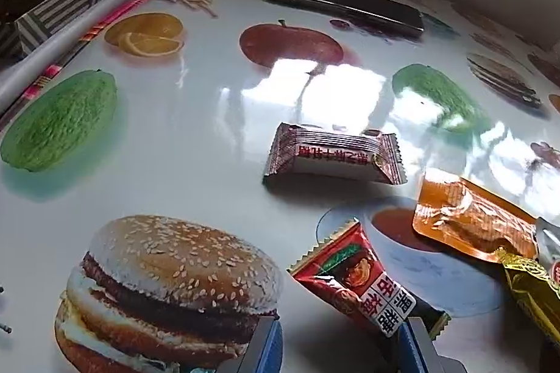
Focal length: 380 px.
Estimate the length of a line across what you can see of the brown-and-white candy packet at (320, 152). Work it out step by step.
Real span ≈ 7.1 cm
Edge pixels: (269, 151), (400, 155)
Apparent span = √((400 - 269)² + (155 - 151)²) = 131 px
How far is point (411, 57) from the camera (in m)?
0.305
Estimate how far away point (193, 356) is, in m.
0.130
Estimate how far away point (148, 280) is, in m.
0.140
